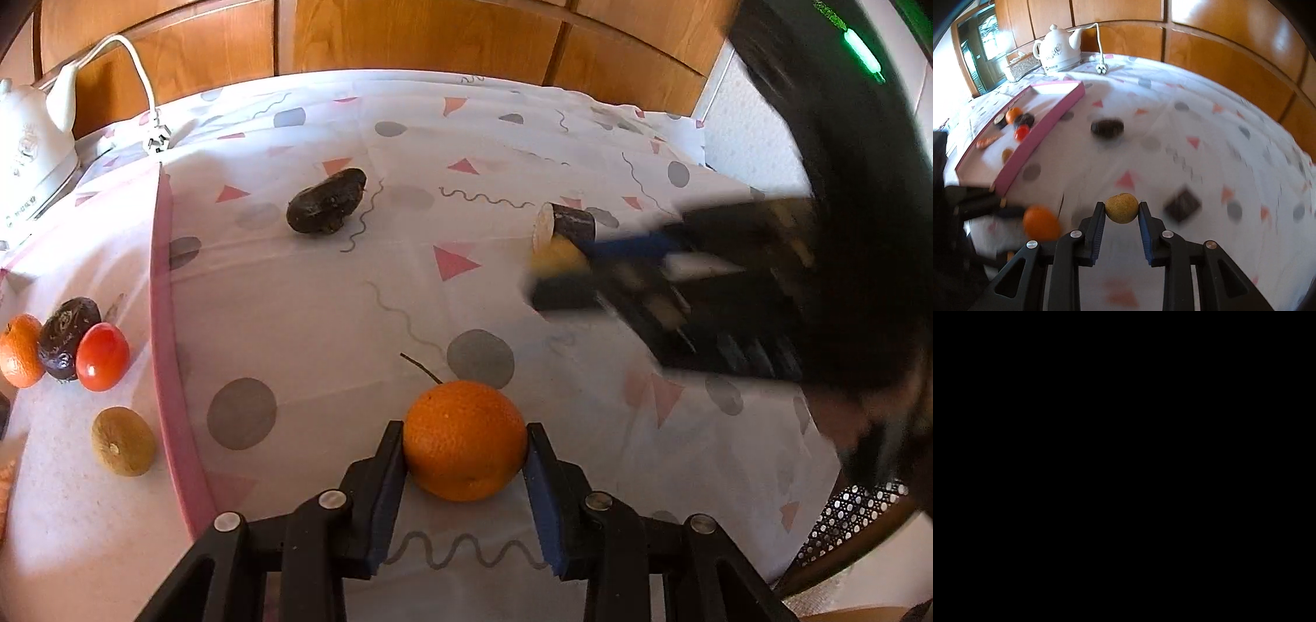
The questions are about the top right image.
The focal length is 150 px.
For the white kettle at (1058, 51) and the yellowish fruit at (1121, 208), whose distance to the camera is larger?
The white kettle.

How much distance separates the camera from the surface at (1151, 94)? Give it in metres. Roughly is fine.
0.27 m.

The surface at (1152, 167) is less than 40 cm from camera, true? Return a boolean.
True

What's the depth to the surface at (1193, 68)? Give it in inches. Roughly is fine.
12 in.

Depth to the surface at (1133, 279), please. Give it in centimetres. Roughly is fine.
11 cm.

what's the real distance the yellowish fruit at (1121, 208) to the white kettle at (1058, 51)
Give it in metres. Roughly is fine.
0.51 m.

